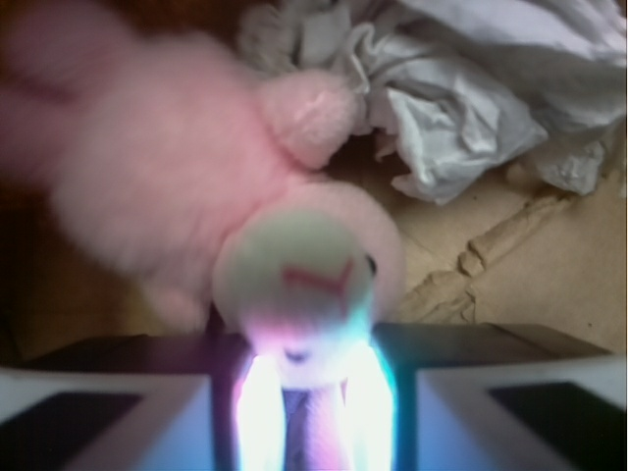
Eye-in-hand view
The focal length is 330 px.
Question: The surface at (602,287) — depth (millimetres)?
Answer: About 69 mm.

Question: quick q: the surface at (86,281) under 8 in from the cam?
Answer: Yes.

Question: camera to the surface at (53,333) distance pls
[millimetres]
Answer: I'd say 83 mm.

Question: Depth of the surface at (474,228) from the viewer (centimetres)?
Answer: About 7.2 cm from the camera.

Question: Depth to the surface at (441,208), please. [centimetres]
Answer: Its depth is about 7.3 cm.

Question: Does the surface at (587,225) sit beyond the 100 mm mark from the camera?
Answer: No.

